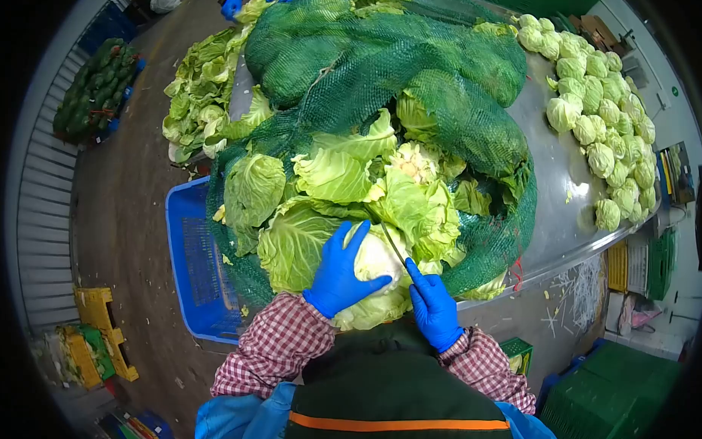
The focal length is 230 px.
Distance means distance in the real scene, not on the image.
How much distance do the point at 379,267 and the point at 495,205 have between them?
0.351 m

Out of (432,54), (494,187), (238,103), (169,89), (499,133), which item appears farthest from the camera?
(169,89)

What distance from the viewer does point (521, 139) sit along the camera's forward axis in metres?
0.363

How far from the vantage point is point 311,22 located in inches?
17.03

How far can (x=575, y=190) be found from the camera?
0.496 meters

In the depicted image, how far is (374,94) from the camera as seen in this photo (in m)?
0.345

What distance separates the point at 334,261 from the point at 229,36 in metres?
0.918

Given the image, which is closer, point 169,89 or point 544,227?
point 544,227

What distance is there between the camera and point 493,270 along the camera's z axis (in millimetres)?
382

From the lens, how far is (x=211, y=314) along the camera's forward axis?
80.0cm

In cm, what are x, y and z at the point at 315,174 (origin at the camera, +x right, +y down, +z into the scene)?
(-6.9, -8.8, 44.4)

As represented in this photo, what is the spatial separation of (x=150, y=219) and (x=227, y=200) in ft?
5.291

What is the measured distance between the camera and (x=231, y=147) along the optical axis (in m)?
0.480

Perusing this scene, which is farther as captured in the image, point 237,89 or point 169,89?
point 169,89

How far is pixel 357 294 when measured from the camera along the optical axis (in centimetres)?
32.5

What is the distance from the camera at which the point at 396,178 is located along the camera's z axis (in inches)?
15.60

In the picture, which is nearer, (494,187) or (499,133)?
(499,133)

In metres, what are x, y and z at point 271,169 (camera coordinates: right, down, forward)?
(-0.159, -0.099, 0.436)

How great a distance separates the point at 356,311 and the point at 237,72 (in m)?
0.735

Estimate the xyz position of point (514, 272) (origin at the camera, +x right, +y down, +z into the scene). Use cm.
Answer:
(39.9, 13.2, 45.6)

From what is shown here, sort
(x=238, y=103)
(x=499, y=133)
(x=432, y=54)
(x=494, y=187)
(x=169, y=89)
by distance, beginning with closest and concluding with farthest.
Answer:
(x=432, y=54)
(x=499, y=133)
(x=494, y=187)
(x=238, y=103)
(x=169, y=89)

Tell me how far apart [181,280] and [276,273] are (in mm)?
640

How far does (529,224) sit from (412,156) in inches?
10.92
